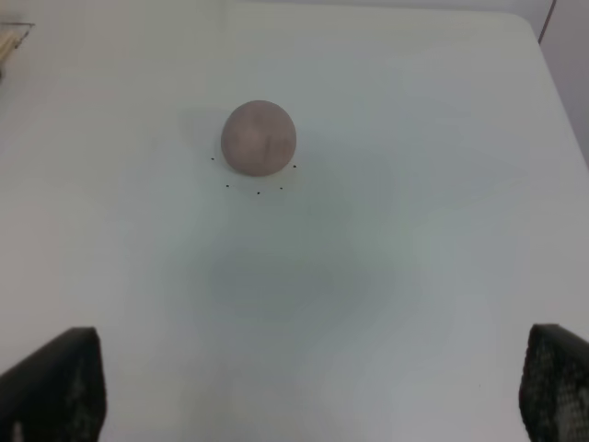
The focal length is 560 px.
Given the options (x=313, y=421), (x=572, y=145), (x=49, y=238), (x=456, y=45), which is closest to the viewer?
(x=313, y=421)

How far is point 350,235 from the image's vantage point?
0.463 meters

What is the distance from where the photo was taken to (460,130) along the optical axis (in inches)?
21.76

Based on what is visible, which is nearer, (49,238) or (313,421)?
(313,421)

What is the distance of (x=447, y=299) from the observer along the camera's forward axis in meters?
0.424

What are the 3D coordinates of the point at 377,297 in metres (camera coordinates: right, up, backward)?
(0.061, -0.057, -0.424)

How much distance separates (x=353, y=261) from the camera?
445 millimetres

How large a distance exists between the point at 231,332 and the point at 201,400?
5.2 cm

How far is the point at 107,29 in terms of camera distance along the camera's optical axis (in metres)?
0.656

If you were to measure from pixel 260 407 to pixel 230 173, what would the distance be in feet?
0.719

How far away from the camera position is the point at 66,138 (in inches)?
20.92

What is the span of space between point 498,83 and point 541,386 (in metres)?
0.550

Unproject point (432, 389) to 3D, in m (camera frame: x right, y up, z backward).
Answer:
(0.091, -0.113, -0.378)

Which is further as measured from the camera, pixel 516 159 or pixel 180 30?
pixel 180 30

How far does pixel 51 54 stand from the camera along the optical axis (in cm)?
61.9

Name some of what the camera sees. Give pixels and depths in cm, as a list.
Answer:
- peach [258,139]: 47.2 cm

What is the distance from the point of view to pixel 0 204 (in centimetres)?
47.6

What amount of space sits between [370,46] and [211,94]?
19.7 cm
